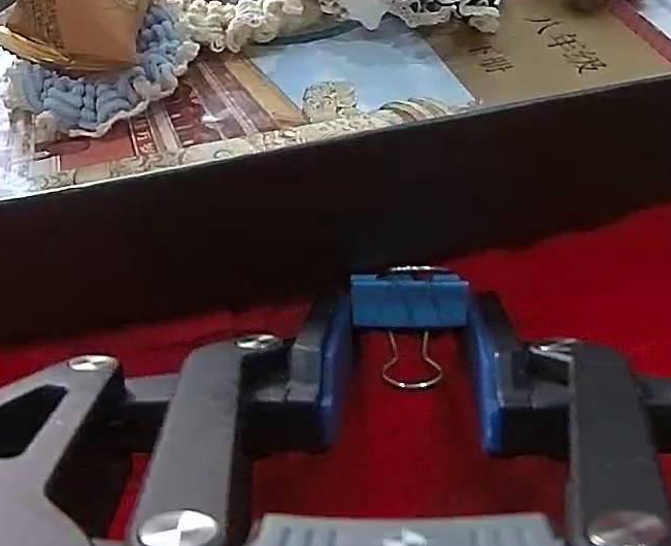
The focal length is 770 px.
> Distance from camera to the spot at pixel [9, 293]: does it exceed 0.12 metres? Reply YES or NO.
YES
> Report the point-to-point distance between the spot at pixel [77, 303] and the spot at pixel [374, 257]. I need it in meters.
0.07 metres
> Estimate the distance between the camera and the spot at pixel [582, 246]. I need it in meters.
0.19 metres
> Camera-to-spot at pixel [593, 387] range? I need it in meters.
0.09 metres
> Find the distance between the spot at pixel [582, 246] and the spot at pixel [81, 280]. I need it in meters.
0.12 metres
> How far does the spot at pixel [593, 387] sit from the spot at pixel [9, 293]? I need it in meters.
0.12 metres
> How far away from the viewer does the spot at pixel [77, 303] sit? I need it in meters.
0.17 metres
